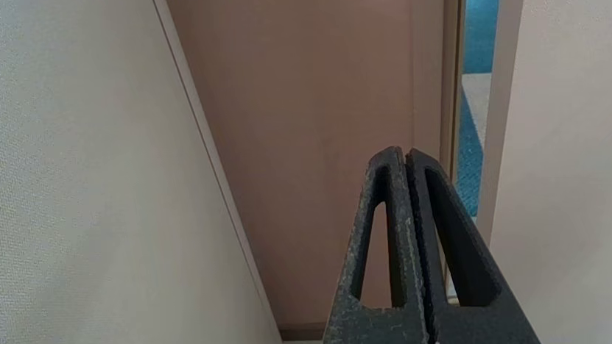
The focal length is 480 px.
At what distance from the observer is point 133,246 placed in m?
0.411

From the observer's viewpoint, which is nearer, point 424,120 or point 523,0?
point 523,0

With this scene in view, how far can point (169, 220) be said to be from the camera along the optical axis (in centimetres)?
48.0

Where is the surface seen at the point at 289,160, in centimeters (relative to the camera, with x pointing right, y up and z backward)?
(-2.2, 1.8, -72.6)

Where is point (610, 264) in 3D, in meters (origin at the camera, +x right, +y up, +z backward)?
(0.429, -0.131, -0.630)

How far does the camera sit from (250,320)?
67.8 centimetres

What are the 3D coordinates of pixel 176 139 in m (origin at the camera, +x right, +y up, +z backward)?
(-0.132, 0.035, -0.519)

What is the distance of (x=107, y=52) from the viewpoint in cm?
41.3

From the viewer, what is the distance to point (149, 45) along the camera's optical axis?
48.6 centimetres

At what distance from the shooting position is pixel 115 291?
0.378 meters

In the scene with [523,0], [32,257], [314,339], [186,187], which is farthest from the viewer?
[314,339]

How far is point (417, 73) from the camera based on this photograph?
615 millimetres

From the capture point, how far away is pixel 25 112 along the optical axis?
1.033 feet

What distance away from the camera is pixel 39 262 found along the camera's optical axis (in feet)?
1.007

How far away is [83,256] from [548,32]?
0.424 meters

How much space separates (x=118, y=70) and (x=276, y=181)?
357 mm

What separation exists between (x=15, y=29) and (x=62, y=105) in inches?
2.14

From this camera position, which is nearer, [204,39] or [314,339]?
[204,39]

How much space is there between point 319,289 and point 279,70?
45.1 centimetres

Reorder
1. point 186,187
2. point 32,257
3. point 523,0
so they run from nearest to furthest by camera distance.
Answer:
point 32,257 < point 523,0 < point 186,187

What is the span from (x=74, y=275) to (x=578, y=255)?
591mm

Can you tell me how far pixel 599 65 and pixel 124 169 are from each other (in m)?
0.445
